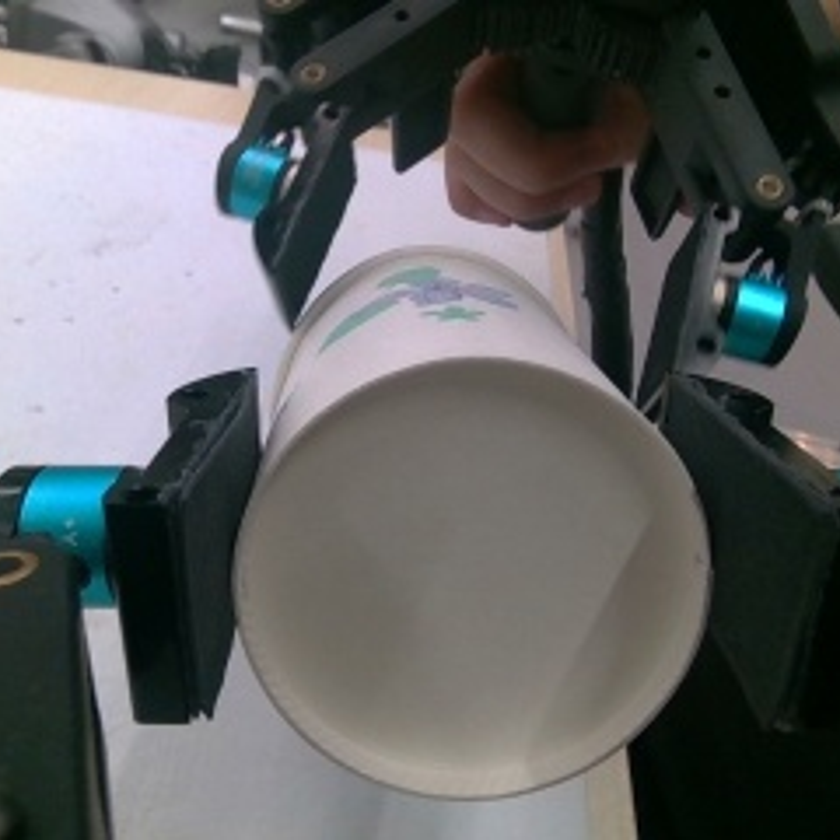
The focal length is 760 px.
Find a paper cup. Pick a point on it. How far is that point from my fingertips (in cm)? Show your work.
Where the fingertips would meet: pixel (457, 469), depth ≈ 11.4 cm
Paper cup: pixel (470, 537), depth ≈ 8.3 cm
Ahead = object depth - fingertip depth = 8.3 - 11.4 = -3.1 cm
Right of the fingertips ≈ -0.1 cm
Down from the fingertips ≈ 0.6 cm
Straight-line distance = sqrt(ahead^2 + right^2 + down^2) = sqrt((-3.1)^2 + (-0.1)^2 + 0.6^2) = 3.2 cm
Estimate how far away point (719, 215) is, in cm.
14.8
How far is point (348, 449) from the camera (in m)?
0.080
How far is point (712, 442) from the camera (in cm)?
9.3
